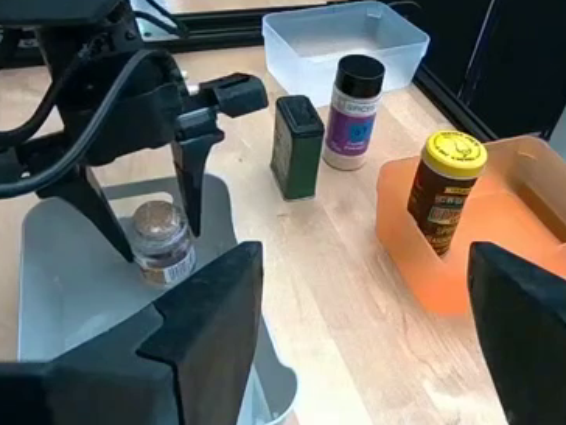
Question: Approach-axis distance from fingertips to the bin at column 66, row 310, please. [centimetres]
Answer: The bin at column 66, row 310: 21.0 centimetres.

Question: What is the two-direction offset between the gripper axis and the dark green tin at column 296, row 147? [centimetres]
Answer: You'd move 2.9 centimetres left and 7.9 centimetres down.

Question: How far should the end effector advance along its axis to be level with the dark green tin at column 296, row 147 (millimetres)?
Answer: About 323 millimetres along the axis.

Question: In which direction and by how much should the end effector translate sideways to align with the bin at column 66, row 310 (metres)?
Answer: For the bin at column 66, row 310: 0.194 metres left.

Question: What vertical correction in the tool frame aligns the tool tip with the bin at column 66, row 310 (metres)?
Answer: Move 0.167 metres down.

